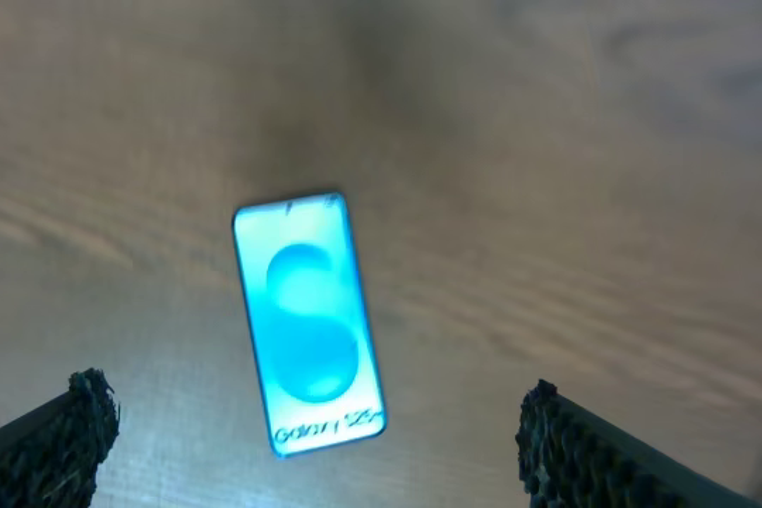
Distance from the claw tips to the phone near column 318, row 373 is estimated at 0.20m.
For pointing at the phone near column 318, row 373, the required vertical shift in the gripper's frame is down.
